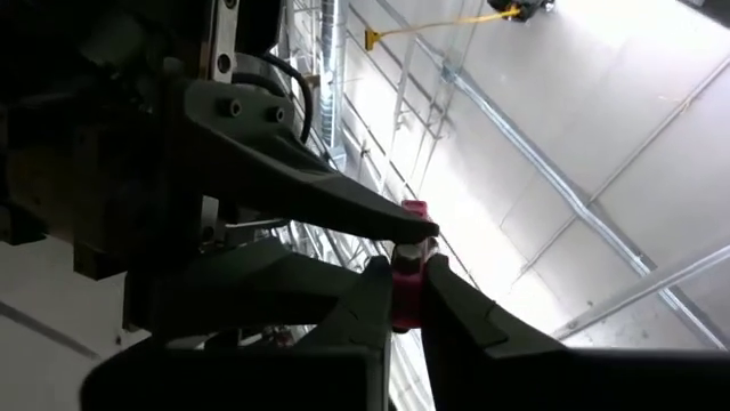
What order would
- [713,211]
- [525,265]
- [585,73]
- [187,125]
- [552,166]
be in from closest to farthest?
[187,125]
[713,211]
[585,73]
[552,166]
[525,265]

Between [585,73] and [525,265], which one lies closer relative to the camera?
[585,73]

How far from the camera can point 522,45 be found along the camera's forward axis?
7.519 feet

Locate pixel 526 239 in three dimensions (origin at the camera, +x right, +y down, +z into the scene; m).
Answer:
(1.192, 0.236, 2.797)

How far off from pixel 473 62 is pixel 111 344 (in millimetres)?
3370

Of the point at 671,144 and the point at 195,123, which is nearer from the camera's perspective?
the point at 195,123

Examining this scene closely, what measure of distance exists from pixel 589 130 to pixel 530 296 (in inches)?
56.04

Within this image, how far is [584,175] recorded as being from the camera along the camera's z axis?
86.41 inches

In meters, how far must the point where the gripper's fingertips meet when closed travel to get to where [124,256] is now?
0.088

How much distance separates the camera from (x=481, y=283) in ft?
11.394

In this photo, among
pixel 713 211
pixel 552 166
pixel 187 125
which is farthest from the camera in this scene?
pixel 552 166

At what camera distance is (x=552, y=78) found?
2.181m

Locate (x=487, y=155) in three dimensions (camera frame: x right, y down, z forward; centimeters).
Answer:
(92.6, -40.5, 288.7)

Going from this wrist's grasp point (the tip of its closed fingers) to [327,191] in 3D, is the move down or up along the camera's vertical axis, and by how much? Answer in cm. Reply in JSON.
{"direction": "up", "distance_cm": 2.3}

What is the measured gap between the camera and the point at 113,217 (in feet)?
0.366

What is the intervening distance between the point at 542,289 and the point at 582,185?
0.945 metres

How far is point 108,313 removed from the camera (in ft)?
9.263

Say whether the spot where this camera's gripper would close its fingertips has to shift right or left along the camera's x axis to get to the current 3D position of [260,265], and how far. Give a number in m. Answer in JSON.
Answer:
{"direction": "left", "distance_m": 0.044}

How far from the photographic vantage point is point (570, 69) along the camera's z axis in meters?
2.067

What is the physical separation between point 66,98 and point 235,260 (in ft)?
0.248

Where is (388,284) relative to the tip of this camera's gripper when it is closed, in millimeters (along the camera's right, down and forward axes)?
(-6, -1, -25)

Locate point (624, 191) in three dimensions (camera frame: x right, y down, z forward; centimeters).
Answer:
(140.3, -9.1, 201.8)

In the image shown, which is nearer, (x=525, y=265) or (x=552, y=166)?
(x=552, y=166)

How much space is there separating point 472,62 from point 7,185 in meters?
2.925

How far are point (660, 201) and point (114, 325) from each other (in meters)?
3.718

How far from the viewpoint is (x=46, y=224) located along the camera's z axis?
0.127m

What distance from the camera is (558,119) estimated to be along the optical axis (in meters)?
2.232
